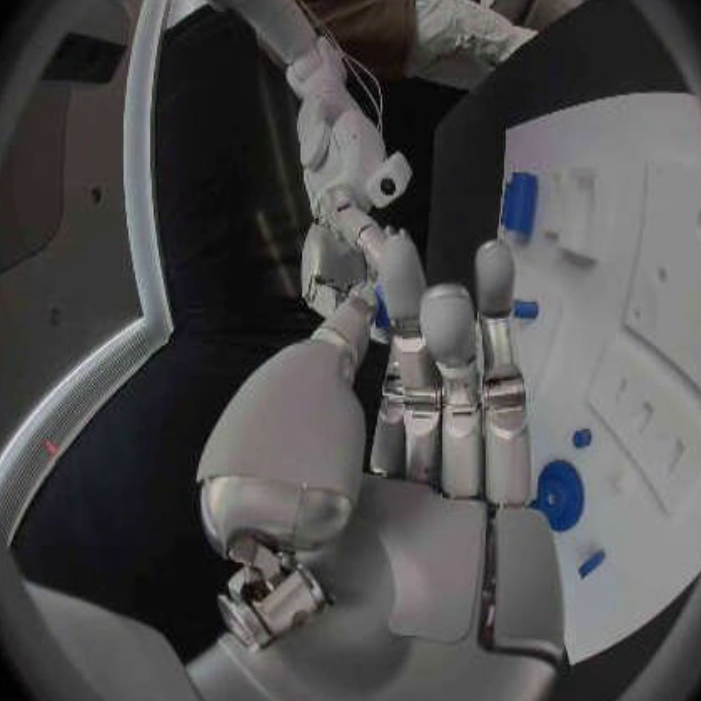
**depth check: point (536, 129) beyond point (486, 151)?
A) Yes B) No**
B

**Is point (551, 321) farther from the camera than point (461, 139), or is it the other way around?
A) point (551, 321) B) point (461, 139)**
B

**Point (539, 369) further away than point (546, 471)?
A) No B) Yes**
B

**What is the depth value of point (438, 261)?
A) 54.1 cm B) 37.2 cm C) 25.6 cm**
A

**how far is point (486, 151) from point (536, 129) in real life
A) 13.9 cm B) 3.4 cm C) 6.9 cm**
A

